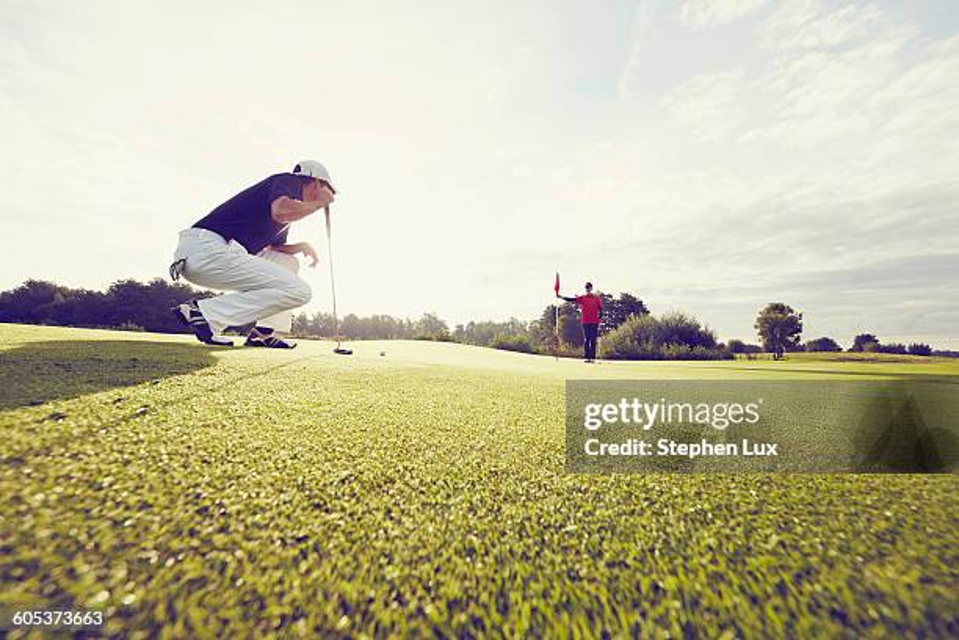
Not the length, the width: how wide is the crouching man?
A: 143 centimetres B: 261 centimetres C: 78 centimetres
C: 78 centimetres

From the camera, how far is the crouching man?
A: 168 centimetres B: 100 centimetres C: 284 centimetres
C: 284 centimetres

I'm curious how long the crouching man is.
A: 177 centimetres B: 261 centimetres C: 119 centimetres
C: 119 centimetres

